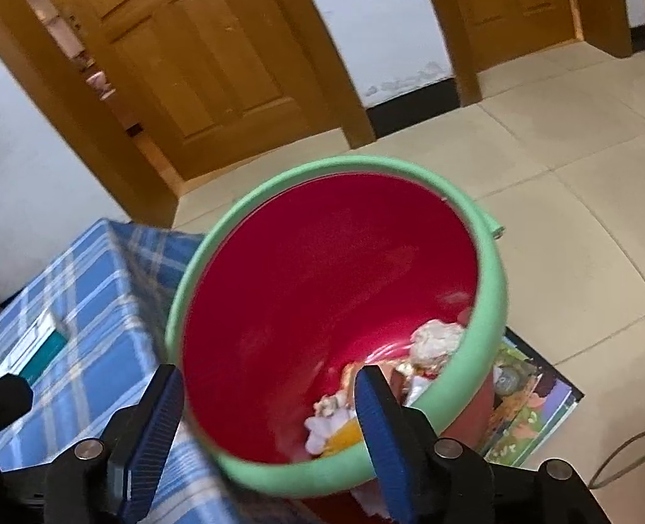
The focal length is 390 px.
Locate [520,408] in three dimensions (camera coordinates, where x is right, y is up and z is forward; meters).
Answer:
(0.220, -0.155, 0.365)

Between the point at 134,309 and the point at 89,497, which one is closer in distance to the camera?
the point at 89,497

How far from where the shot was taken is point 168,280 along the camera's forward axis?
472mm

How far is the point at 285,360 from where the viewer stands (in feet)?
1.302

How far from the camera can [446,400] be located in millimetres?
157

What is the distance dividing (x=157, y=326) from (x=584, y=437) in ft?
2.221

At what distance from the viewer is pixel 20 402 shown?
0.114m

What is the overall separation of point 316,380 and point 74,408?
27.3cm

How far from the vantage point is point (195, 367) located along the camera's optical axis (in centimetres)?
28.3

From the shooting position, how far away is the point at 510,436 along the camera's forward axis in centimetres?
35.4

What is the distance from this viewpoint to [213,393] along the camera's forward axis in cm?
29.0

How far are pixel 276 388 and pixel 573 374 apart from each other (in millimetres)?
562

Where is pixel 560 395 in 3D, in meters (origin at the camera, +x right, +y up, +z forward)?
(0.266, -0.141, 0.353)

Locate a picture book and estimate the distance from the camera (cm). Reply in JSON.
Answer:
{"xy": [528, 403], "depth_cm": 36.6}

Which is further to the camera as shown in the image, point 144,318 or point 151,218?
point 151,218

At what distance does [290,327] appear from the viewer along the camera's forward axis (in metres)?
0.392

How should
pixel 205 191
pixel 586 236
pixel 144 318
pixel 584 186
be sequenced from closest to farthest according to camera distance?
pixel 144 318 < pixel 586 236 < pixel 584 186 < pixel 205 191

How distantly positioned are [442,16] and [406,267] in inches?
43.36
